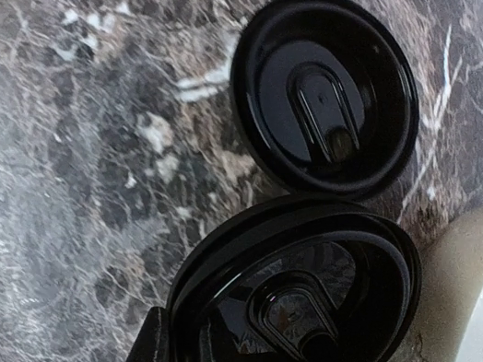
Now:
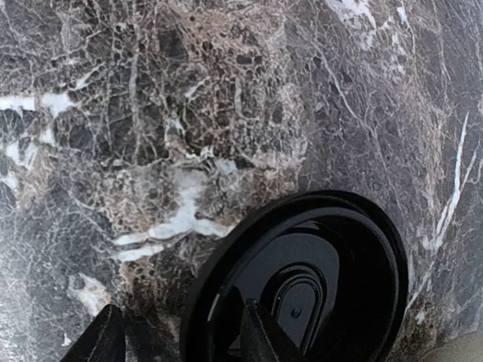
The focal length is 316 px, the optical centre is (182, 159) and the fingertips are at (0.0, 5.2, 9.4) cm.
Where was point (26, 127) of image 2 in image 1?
[105, 2]
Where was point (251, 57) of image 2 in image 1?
out of view
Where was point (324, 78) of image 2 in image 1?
out of view
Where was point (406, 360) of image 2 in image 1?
[424, 238]
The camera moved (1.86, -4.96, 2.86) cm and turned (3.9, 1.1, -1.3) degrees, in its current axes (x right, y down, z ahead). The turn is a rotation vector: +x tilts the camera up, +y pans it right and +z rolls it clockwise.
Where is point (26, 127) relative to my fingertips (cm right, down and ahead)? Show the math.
In image 1: (105, 2)
Lens distortion: too large to triangulate
Depth ≈ 9.8 cm
Right of the camera ≈ -5.3 cm
Down from the camera ≈ -1.1 cm
Offset = (right, down, depth) - fingertips = (-5.3, -1.1, 9.8) - (0.0, 5.2, 9.4) = (-5.3, -6.3, 0.4) cm
Between the fingers? no
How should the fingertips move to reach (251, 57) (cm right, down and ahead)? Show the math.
In image 1: out of view, so can't triangulate
Depth ≈ 10.9 cm
Right of the camera ≈ 2.5 cm
Down from the camera ≈ -3.7 cm
Offset = (right, down, depth) - fingertips = (2.5, -3.7, 10.9) - (0.0, 5.2, 9.4) = (2.5, -8.9, 1.5) cm
Between the fingers? no
